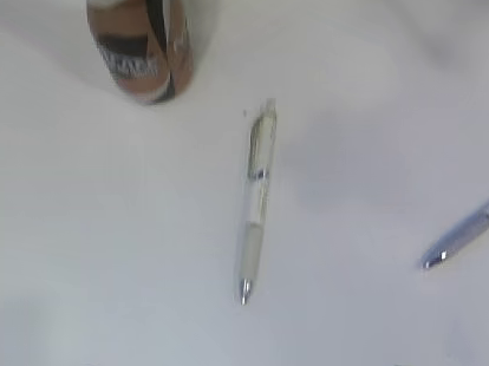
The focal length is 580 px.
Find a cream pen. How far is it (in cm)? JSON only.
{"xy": [258, 201], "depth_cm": 38.7}
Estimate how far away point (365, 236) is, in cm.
39.0
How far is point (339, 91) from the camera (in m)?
0.411
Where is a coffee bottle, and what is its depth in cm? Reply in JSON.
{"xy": [137, 40], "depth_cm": 33.3}
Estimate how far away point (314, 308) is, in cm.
38.1
